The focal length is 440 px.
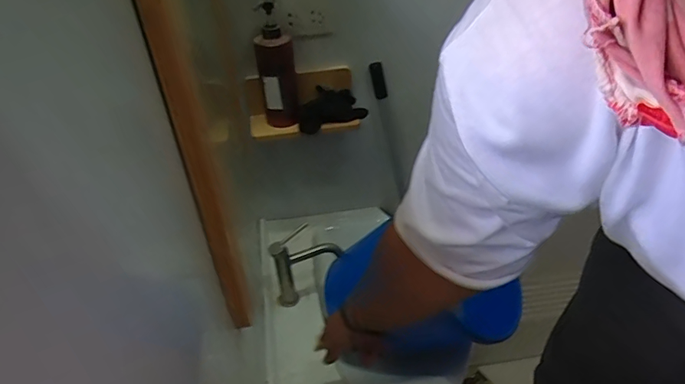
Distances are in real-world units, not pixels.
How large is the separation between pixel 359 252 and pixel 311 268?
15.5cm

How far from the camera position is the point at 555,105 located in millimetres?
206

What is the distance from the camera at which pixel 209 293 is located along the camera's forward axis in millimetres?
831

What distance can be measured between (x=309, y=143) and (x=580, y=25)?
885 mm

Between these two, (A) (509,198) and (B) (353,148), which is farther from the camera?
(B) (353,148)

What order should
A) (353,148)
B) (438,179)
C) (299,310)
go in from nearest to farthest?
1. (438,179)
2. (299,310)
3. (353,148)

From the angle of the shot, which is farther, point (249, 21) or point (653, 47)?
point (249, 21)

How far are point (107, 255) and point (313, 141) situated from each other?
531 millimetres

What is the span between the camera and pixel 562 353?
58.6 cm

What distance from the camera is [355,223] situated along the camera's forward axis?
1204 mm

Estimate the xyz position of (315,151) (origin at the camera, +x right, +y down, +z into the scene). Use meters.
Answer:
(-0.066, -0.100, 1.070)

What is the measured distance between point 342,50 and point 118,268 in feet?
1.890

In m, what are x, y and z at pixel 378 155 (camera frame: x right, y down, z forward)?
(0.093, -0.095, 1.155)

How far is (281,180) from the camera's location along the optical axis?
3.493 ft

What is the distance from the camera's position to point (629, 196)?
217 millimetres

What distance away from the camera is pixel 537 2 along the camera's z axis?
197 mm

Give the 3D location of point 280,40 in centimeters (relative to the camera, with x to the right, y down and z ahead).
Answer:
(-11.6, -28.5, 83.0)

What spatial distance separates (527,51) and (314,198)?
3.159ft

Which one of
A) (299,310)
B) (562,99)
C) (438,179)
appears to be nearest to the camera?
(562,99)

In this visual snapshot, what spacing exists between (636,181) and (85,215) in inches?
23.50

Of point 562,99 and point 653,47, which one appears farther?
point 562,99

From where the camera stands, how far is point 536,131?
21.7 centimetres

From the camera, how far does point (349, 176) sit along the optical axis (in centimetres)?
116.4
